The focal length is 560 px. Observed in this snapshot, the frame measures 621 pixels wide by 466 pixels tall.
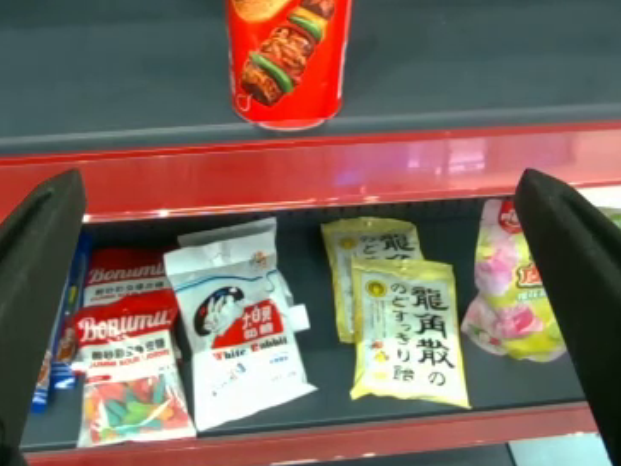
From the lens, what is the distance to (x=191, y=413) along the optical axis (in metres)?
0.637

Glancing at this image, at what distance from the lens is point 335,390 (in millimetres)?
663

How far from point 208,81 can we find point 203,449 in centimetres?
44.2

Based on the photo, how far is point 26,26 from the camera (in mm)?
397

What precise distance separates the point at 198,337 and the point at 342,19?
46.9 centimetres

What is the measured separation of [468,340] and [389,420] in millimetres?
152

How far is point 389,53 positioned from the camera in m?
0.379

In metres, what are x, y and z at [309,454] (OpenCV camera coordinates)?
(-0.003, 0.252, 0.657)

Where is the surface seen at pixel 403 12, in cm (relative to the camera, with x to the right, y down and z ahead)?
(6.8, -16.4, 42.2)

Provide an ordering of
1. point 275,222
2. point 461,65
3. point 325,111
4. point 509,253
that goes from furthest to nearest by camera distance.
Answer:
point 275,222 > point 509,253 > point 461,65 > point 325,111

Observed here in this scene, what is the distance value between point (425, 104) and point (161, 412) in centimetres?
46.0

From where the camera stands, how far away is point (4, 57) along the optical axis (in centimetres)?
36.7

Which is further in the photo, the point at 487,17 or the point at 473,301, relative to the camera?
the point at 473,301

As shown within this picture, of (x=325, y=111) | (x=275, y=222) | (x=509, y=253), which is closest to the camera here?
(x=325, y=111)

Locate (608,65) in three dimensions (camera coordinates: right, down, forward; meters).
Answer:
(0.193, -0.110, 0.385)

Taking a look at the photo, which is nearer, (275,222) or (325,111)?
(325,111)

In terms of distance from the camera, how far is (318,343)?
70.2 centimetres

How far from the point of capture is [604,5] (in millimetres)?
445

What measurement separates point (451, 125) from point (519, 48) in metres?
0.104

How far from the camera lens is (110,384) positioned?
0.628 metres

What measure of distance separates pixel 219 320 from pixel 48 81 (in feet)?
1.264

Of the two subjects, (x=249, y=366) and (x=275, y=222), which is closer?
(x=249, y=366)

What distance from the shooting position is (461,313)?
742 millimetres
